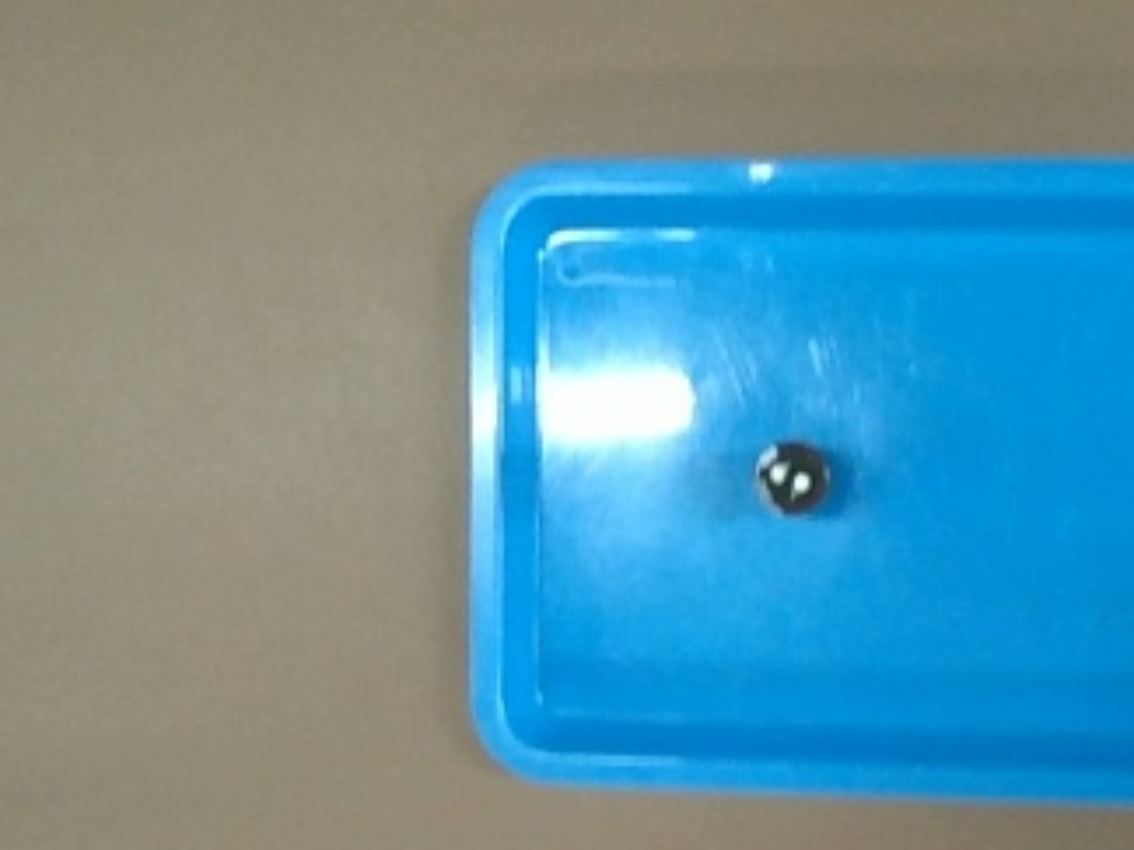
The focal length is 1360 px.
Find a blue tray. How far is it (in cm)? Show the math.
Pixel: (1002, 603)
Opposite edges: (873, 793), (879, 163)
Apparent size = sqrt((879 - 873)^2 + (793 - 163)^2) = 630 px
Actual size: about 26.3 cm
Depth = focal length * actual size / apparent size = 1360 * 26.3 / 630 = 56.8 cm
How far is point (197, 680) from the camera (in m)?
0.626
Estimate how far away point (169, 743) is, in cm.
63.0
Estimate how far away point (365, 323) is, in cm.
60.5
